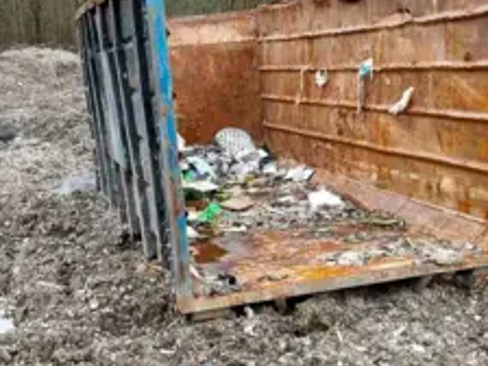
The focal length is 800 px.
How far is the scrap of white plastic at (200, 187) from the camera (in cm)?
739.5
